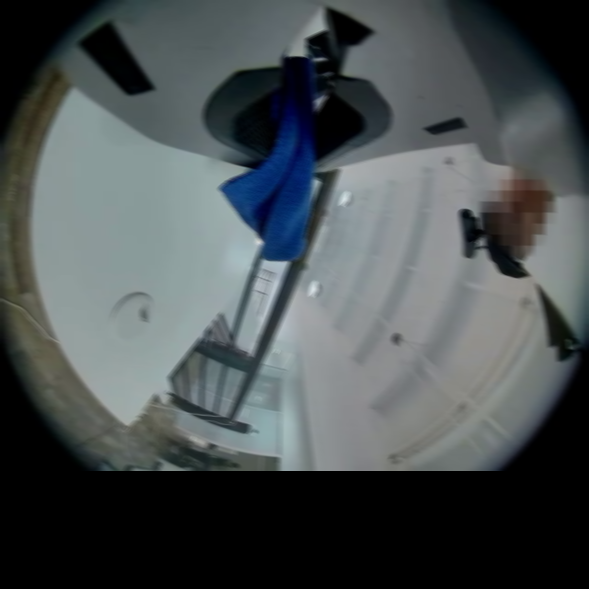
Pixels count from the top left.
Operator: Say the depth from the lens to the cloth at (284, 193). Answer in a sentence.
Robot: The image puts the cloth at (284, 193) at a depth of 0.09 m.
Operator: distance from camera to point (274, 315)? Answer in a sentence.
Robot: Along the camera's viewing axis, point (274, 315) is 0.75 m out.
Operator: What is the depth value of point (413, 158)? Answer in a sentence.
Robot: As far as I can tell, point (413, 158) is 2.81 m from the camera.
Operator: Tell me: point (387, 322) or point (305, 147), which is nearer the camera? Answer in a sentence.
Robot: In the depth comparison of point (387, 322) and point (305, 147), the closer one is point (305, 147).
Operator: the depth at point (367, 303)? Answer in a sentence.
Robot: From where the picture was taken, point (367, 303) is about 3.49 m away.
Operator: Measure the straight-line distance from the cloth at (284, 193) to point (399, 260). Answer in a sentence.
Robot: A straight line from the cloth at (284, 193) to point (399, 260) would be 4.01 m long.
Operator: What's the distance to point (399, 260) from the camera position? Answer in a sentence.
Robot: The estimated depth of point (399, 260) from the camera is 3.02 m.
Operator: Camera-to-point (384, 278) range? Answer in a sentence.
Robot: Along the camera's viewing axis, point (384, 278) is 3.31 m out.
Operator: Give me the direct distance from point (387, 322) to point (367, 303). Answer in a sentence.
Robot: The distance of point (387, 322) from point (367, 303) is about 0.87 m.
